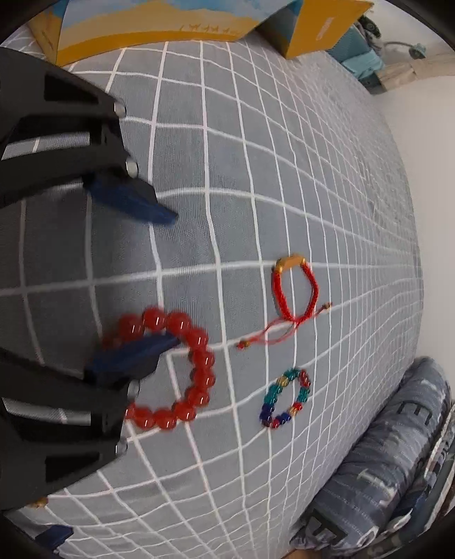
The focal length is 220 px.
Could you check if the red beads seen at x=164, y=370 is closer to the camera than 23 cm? Yes
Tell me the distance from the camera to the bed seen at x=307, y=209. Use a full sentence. From where the picture was taken, the bed seen at x=307, y=209 is about 19.9 cm away.
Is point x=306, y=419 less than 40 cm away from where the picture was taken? Yes
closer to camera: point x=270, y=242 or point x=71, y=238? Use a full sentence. Between point x=71, y=238 and point x=270, y=242, the nearer to the camera turns out to be point x=71, y=238.
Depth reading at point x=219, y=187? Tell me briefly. Point x=219, y=187 lies at roughly 13.2 cm from the camera.
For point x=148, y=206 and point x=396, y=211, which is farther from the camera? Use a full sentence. Comparing point x=396, y=211 and point x=148, y=206, the more distant object is point x=396, y=211.
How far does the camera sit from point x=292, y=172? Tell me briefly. From the lens, point x=292, y=172 is about 18.7 cm away.
